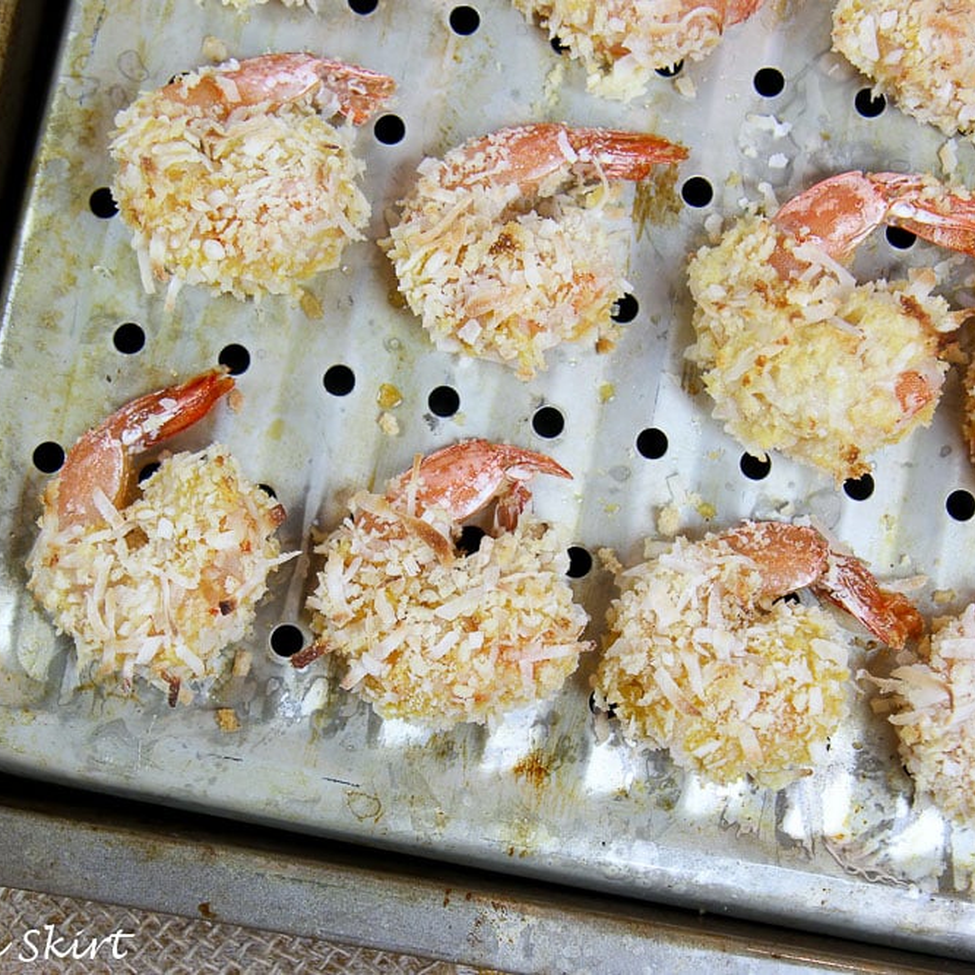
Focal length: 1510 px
Question: distance the spot at pixel (x=566, y=32) and the coconut shrimp seen at (x=831, y=322)
[1] 0.050 metres [2] 0.036 metres [3] 0.071 metres [4] 0.099 metres
Answer: 3

Question: Please compute the straight-line distance between the spot at pixel (x=864, y=537) and the spot at pixel (x=111, y=731).
[1] 0.065 metres [2] 0.014 metres [3] 0.141 metres [4] 0.030 metres
Answer: 3

Question: Give me the range from the camera to the coconut shrimp seen at (x=831, y=322).
[1] 0.262 metres [2] 0.387 metres [3] 0.178 metres [4] 0.120 metres
Answer: 1

Question: What's the depth of the spot at pixel (x=864, y=537) in this frame?
[1] 0.419 metres [2] 0.277 metres
Answer: 2

Question: Depth reading at the spot at pixel (x=111, y=731)?
[1] 0.264 metres [2] 0.140 metres
Answer: 1

Question: Find the depth of the spot at pixel (x=37, y=29).
[1] 0.274 metres [2] 1.321 metres [3] 0.125 metres [4] 0.601 metres
Answer: 1

